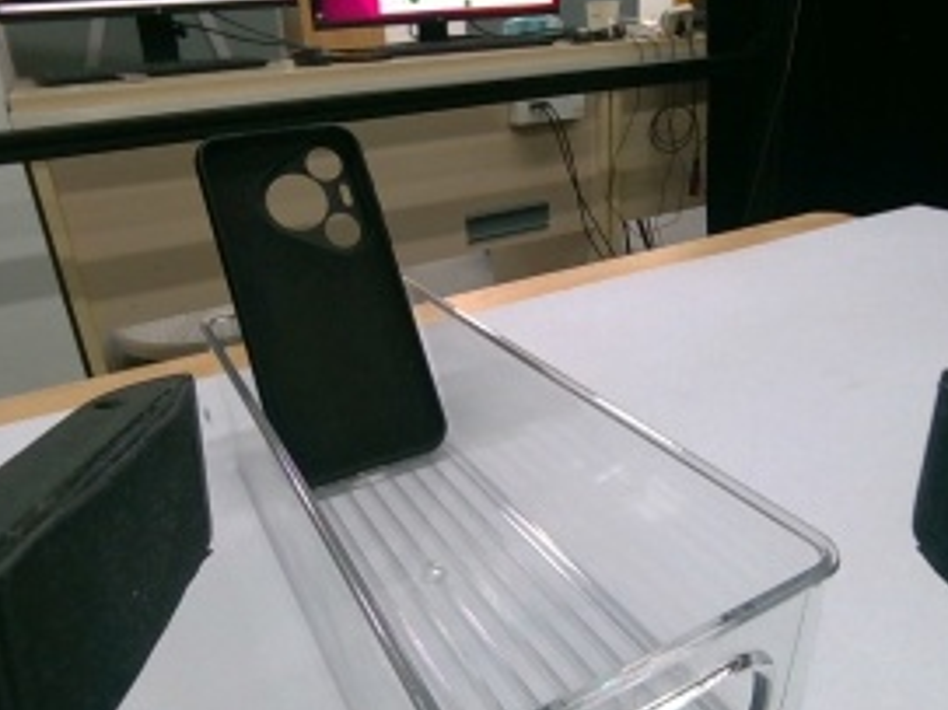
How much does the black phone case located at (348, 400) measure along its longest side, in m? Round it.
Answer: 0.16
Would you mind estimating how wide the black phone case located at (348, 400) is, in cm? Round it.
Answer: 8
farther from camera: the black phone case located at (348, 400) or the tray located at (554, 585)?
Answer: black phone case
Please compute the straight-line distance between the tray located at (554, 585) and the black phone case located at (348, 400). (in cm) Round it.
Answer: 13
